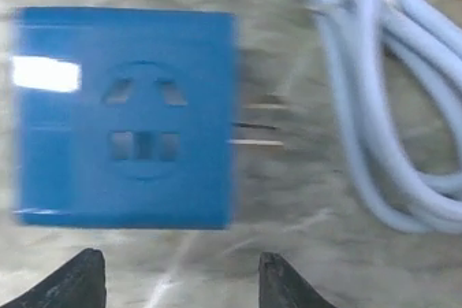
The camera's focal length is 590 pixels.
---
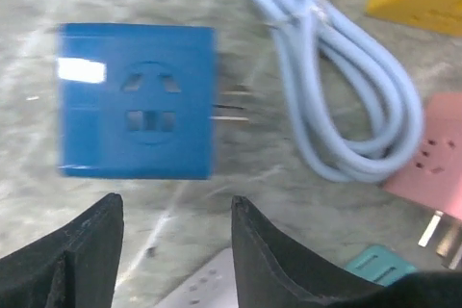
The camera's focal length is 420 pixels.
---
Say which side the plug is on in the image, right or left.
left

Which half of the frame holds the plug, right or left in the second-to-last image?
left

